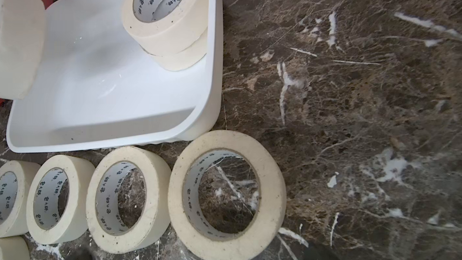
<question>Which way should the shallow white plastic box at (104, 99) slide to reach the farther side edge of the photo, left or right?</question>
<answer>right</answer>
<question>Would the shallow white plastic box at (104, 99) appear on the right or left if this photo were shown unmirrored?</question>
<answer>left</answer>
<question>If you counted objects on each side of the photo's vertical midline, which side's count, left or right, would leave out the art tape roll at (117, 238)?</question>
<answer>right</answer>
